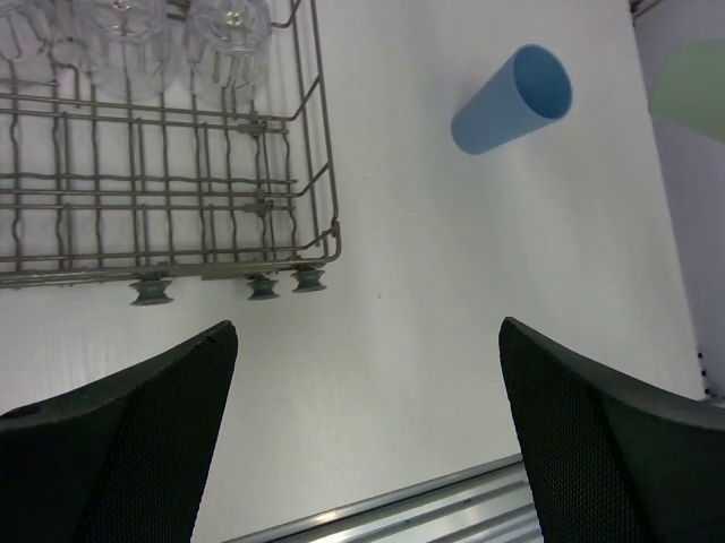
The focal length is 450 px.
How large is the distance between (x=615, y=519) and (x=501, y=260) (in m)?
0.509

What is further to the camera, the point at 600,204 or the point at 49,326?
the point at 600,204

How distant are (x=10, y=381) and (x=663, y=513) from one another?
434 mm

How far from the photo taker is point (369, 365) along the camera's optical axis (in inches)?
18.66

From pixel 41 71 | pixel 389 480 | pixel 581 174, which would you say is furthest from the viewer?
pixel 581 174

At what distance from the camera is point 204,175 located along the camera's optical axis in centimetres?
43.3

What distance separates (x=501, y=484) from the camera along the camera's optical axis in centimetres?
51.9

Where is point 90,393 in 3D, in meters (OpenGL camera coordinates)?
(-0.055, -0.024, -0.087)

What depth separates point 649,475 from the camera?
0.227ft

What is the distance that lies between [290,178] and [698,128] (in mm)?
365

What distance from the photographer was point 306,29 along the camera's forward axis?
50.5 centimetres

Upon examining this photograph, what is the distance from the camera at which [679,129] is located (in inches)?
30.51

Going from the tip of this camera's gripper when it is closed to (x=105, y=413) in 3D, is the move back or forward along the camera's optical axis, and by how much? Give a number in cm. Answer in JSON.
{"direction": "back", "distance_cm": 7.3}

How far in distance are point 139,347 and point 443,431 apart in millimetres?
326

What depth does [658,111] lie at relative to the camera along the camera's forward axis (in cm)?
37.4

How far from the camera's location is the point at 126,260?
393 millimetres

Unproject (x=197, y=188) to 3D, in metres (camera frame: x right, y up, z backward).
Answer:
(-0.166, 0.083, -0.428)

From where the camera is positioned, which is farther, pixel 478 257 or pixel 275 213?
pixel 478 257

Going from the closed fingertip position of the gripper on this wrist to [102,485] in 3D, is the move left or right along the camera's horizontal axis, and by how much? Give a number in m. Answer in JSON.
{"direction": "left", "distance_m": 0.044}

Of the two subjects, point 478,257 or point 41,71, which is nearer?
point 41,71

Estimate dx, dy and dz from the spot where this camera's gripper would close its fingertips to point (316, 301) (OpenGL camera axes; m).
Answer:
(-0.053, -0.010, -0.311)

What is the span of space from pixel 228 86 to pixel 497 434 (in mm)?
484

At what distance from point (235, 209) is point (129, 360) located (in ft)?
0.546

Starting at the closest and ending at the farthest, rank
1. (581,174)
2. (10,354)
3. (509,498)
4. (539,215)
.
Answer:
(10,354)
(509,498)
(539,215)
(581,174)

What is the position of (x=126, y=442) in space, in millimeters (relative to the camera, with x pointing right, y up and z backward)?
(-45, -31, -82)

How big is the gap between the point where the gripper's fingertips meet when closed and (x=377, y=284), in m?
0.343

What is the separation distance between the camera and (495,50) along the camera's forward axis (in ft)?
2.044
